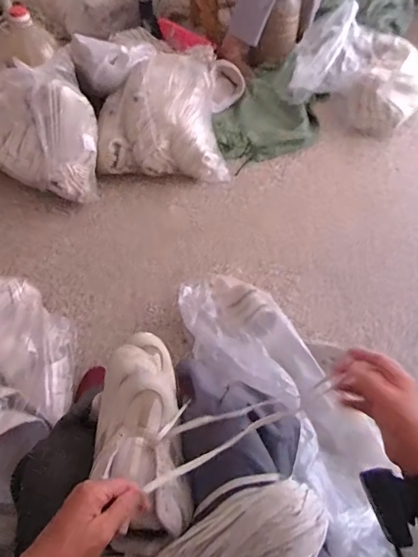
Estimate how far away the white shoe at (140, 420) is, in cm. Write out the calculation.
Edges: (145, 332), (174, 537)
True span across the view ≈ 29.1 cm
Apparent span = √((174 − 145)² + (537 − 332)²) = 207 px
Focal length ≈ 410 px
Depth = focal length × true span / apparent span = 410 × 29.1 / 207 = 57.6 cm
